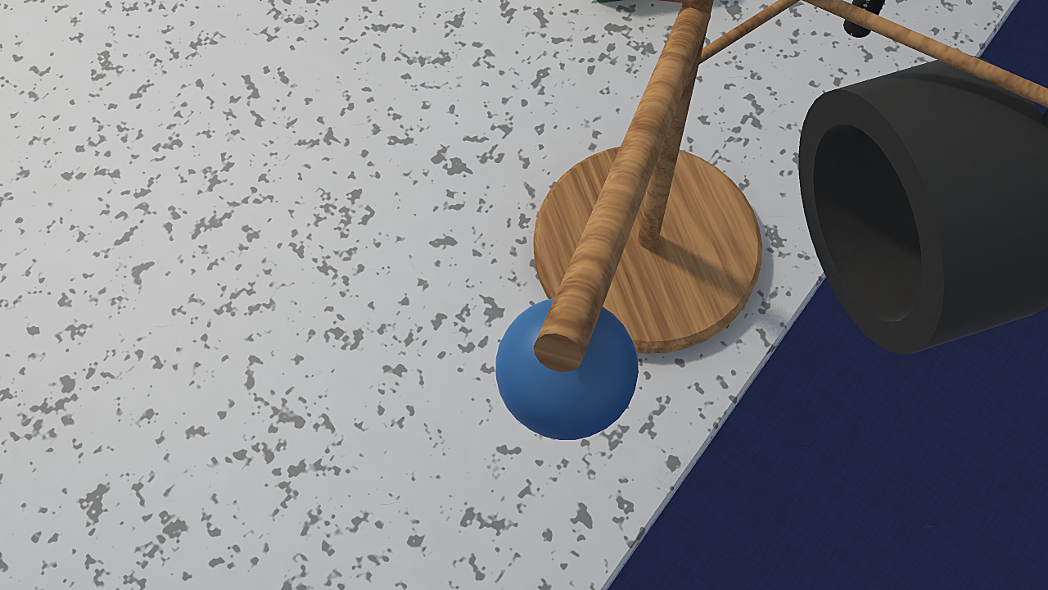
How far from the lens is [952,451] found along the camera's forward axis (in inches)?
46.16

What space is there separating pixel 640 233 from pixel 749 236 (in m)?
0.07

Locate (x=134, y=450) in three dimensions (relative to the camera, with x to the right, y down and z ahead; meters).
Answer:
(-0.211, 0.084, 0.550)

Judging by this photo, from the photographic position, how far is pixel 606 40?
25.82 inches

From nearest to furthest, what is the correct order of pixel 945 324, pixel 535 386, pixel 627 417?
pixel 535 386
pixel 945 324
pixel 627 417

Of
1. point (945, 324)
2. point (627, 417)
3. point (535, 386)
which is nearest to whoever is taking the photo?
point (535, 386)

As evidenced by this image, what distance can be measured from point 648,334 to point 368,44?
0.27 m

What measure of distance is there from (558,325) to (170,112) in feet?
1.55

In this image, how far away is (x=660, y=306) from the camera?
56.4 cm

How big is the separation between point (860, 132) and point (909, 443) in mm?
875

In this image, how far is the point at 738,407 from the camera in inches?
47.17

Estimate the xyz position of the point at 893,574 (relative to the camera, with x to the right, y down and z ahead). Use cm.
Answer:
(40.8, 30.8, 111.8)

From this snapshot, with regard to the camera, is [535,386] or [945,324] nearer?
[535,386]

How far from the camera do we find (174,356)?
1.877 ft

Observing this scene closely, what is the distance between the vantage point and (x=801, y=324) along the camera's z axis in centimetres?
124.0

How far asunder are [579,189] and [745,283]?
111 mm

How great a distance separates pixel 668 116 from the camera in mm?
333

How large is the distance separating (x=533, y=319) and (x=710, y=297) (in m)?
0.31

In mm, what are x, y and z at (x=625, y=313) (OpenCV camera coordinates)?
(57, 10, 563)

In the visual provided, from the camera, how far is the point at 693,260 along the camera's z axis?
1.888ft

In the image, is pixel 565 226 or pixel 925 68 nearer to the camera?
pixel 925 68

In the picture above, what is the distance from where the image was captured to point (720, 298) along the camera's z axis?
0.57 m

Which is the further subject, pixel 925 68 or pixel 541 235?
pixel 541 235
